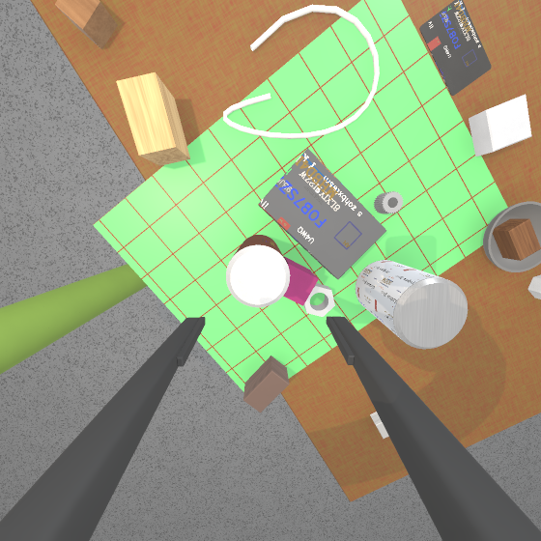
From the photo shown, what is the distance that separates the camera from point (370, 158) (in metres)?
0.315

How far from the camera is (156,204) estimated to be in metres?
0.317

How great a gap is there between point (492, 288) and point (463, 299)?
0.177 metres

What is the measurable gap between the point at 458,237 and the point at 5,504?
2207 mm

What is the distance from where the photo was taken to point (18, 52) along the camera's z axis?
2.872ft

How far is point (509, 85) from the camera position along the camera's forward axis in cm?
30.5

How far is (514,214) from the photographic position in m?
0.330

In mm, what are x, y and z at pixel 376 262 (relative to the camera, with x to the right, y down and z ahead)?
(140, -11, 334)

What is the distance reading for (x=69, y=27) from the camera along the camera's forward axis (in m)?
0.277

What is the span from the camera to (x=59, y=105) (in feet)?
2.996

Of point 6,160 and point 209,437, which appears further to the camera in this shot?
point 209,437

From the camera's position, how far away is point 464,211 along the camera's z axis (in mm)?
333

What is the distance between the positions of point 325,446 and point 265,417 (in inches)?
36.40

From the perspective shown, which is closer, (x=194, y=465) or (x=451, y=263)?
(x=451, y=263)

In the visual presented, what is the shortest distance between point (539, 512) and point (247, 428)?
172.6 centimetres

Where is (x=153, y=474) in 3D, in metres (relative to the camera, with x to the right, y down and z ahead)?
(-0.588, 1.023, 1.262)

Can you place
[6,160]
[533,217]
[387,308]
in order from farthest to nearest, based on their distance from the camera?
[6,160], [533,217], [387,308]
